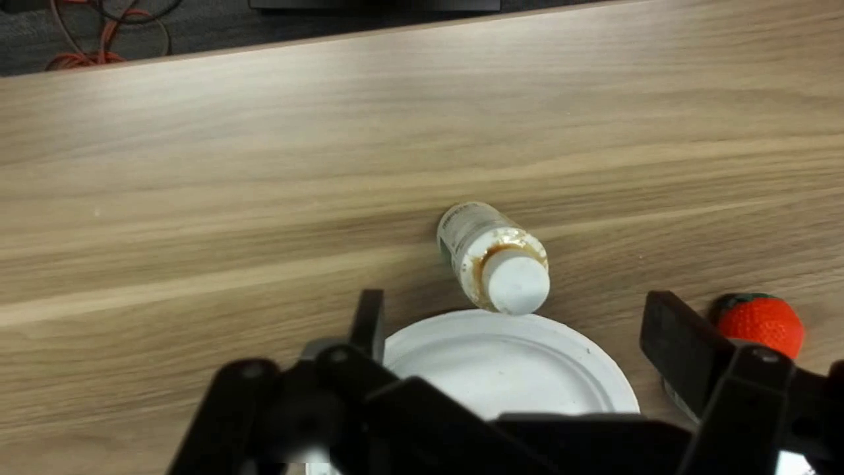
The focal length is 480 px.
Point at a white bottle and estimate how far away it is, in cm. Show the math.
Location: (496, 256)
Edges: (466, 295), (517, 225)
Size in pixels = √((517 - 466)² + (295 - 225)²) = 87 px
Real size ≈ 3.9 cm
Depth = focal length · real size / size in pixels = 480 · 3.9 / 87 = 21.5 cm
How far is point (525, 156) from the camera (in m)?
0.29
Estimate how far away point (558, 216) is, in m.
0.30
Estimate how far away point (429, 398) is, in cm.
9.2
